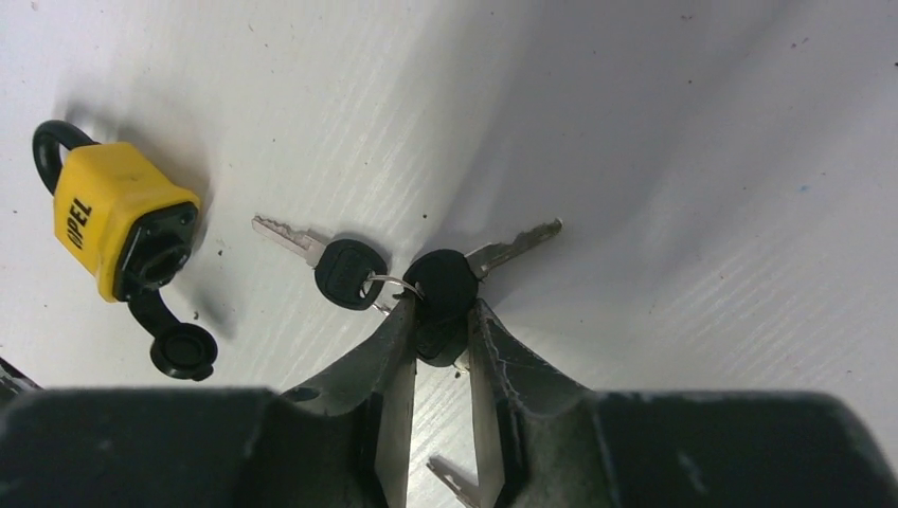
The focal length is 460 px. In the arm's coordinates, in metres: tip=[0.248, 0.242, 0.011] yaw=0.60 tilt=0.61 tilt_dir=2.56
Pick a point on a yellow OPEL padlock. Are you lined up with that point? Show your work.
Yellow OPEL padlock: at (126, 214)
Spot straight below the gripper: (441, 307)
Gap right in the image ≈ -0.096 m
Gap up in the image ≈ 0.031 m
Image right, in the arm's axes = (cos(yaw), sin(yaw)) = (cos(0.60), sin(0.60)) = (0.825, 0.565)
Image up, in the arm's axes = (-sin(yaw), cos(yaw)) = (-0.565, 0.825)
Move = gap right × image right + gap up × image up = -0.096 × (0.825, 0.565) + 0.031 × (-0.565, 0.825) = (-0.097, -0.029) m
New position = tip + move = (0.248, 0.242) + (-0.097, -0.029) = (0.151, 0.213) m
Distance to move = √((-0.097)² + (-0.029)²) = 0.101 m
Lined up (within 0.02 m)? 0.101 ≥ 0.02, so no
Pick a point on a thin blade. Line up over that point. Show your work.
Thin blade: at (494, 254)
Spot straight below the gripper: (441, 307)
Gap right in the image ≈ 0.016 m
Gap up in the image ≈ 0.018 m
Image right, in the arm's axes = (cos(yaw), sin(yaw)) = (cos(0.60), sin(0.60)) = (0.825, 0.565)
Image up, in the arm's axes = (-sin(yaw), cos(yaw)) = (-0.565, 0.825)
Move = gap right × image right + gap up × image up = 0.016 × (0.825, 0.565) + 0.018 × (-0.565, 0.825) = (0.003, 0.024) m
New position = tip + move = (0.248, 0.242) + (0.003, 0.024) = (0.251, 0.266) m
Distance to move = √(0.003² + 0.024²) = 0.024 m
Lined up before moving (within 0.02 m)? 0.024 ≥ 0.02, so no
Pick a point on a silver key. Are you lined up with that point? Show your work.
Silver key: at (453, 481)
Spot straight below the gripper: (441, 307)
Gap right in the image ≈ 0.003 m
Gap up in the image ≈ -0.079 m
Image right, in the arm's axes = (cos(yaw), sin(yaw)) = (cos(0.60), sin(0.60)) = (0.825, 0.565)
Image up, in the arm's axes = (-sin(yaw), cos(yaw)) = (-0.565, 0.825)
Move = gap right × image right + gap up × image up = 0.003 × (0.825, 0.565) + (-0.079) × (-0.565, 0.825) = (0.047, -0.063) m
New position = tip + move = (0.248, 0.242) + (0.047, -0.063) = (0.295, 0.179) m
Distance to move = √(0.047² + (-0.063)²) = 0.079 m
Lined up (within 0.02 m)? 0.079 ≥ 0.02, so no
